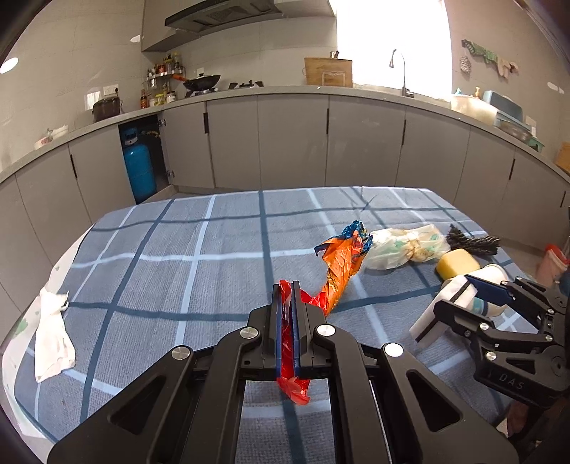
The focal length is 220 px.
depth to the surface at (279, 264) (centimeters):
29
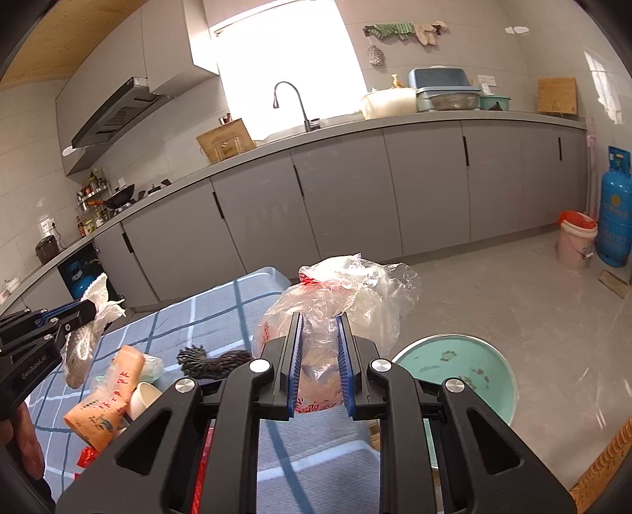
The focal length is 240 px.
depth to the surface at (476, 182) (centimeters):
99
